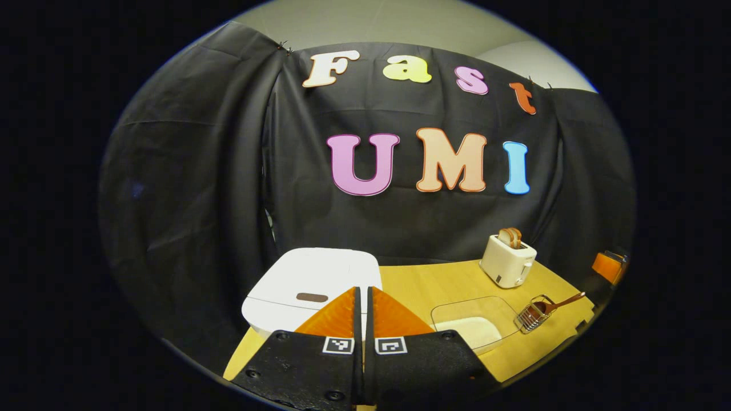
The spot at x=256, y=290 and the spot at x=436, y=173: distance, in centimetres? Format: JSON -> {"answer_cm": 78}
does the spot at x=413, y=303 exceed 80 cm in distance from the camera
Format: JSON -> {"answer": false}
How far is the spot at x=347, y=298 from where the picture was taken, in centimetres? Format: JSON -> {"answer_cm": 12}
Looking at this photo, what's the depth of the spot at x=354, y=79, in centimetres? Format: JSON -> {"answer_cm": 66}
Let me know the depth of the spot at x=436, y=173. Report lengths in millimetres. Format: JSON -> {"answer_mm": 744}
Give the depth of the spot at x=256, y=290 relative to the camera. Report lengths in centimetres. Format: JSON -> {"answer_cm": 24}
